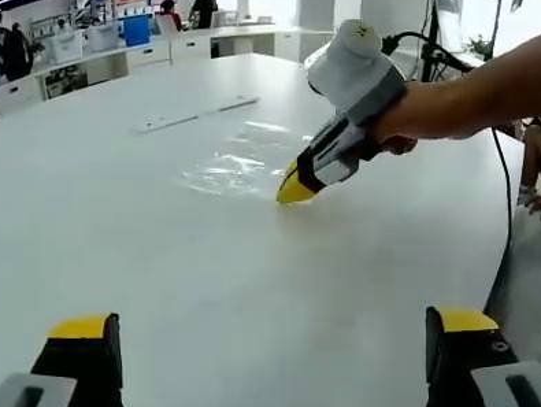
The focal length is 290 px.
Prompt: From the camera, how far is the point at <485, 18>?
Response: 255.4 cm

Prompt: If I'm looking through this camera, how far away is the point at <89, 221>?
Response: 30.3 cm

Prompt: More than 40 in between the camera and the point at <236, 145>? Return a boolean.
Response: false

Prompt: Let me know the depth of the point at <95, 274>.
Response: 24.3 cm

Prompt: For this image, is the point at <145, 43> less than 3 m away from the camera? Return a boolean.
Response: true

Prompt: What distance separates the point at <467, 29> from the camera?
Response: 283.8 cm

